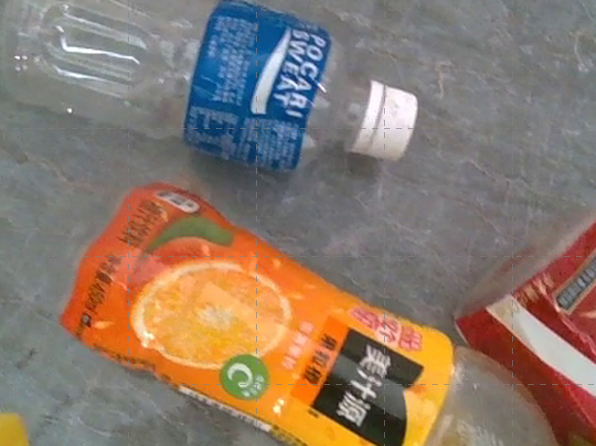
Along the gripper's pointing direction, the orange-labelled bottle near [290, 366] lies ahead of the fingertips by 7.9 cm.
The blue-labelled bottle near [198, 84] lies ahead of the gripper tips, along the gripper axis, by 14.8 cm.
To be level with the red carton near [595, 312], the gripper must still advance 10.3 cm.
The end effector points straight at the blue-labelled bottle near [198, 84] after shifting 4.5 cm to the left and 1.6 cm up.
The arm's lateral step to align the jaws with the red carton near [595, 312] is 9.6 cm to the right.
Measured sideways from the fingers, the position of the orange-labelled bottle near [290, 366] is 0.9 cm to the left.
